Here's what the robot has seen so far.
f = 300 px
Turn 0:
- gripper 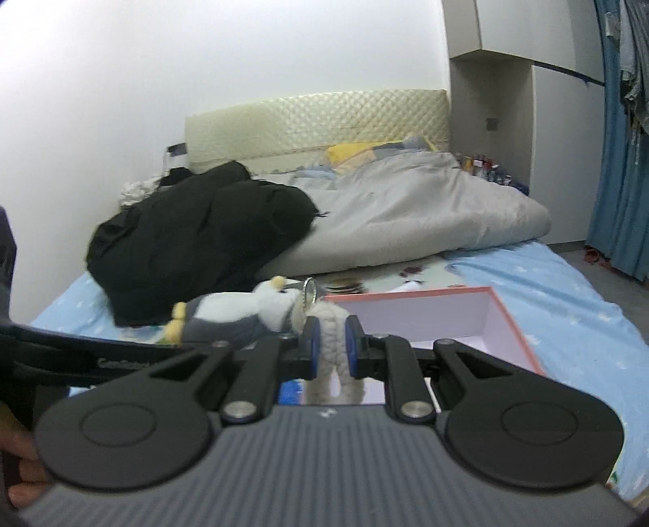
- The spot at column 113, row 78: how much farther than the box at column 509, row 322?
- Taking the box at column 509, row 322 as the reference, the spot at column 113, row 78 is farther away by 1.0 m.
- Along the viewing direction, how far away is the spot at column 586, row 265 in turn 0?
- The spot at column 586, row 265 in turn 0 lies at roughly 1.6 m from the camera.
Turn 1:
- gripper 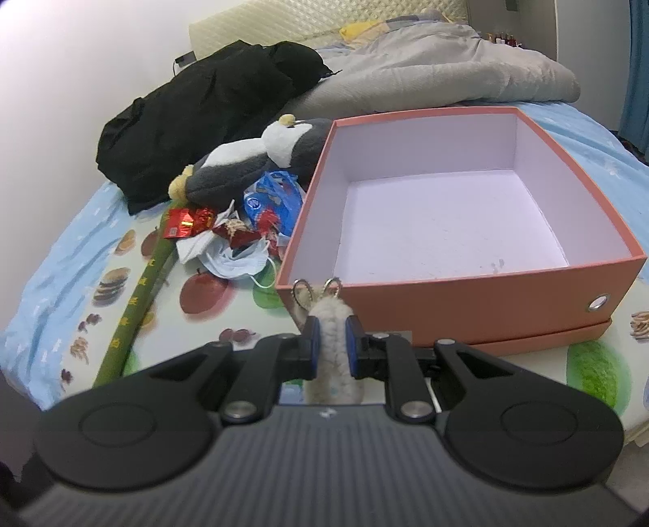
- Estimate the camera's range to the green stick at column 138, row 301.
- The estimated depth of the green stick at column 138, row 301 from the camera is 0.4 m.
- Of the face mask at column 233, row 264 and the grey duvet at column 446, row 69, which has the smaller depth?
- Between the face mask at column 233, row 264 and the grey duvet at column 446, row 69, the one closer to the camera is the face mask.
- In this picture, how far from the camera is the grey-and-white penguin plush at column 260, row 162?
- From the viewpoint of this photo, the grey-and-white penguin plush at column 260, row 162 is 0.5 m away.
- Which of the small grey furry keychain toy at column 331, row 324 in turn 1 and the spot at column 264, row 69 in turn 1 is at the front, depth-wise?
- Of the small grey furry keychain toy at column 331, row 324 in turn 1 and the spot at column 264, row 69 in turn 1, nearest the camera position is the small grey furry keychain toy at column 331, row 324 in turn 1.
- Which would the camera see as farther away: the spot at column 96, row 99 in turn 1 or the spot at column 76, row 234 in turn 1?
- From the camera's viewpoint, the farther of the spot at column 96, row 99 in turn 1 and the spot at column 76, row 234 in turn 1 is the spot at column 96, row 99 in turn 1.
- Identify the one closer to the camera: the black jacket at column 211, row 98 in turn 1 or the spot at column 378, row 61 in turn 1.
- Between the black jacket at column 211, row 98 in turn 1 and the spot at column 378, row 61 in turn 1, the one that comes first in depth is the black jacket at column 211, row 98 in turn 1.
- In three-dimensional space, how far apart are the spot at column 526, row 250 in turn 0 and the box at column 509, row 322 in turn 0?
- The 3D distance between the spot at column 526, row 250 in turn 0 and the box at column 509, row 322 in turn 0 comes to 0.5 m.
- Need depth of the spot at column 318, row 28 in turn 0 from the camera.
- The depth of the spot at column 318, row 28 in turn 0 is 1.6 m.
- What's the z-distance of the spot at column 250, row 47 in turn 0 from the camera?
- The spot at column 250, row 47 in turn 0 lies at roughly 1.7 m from the camera.
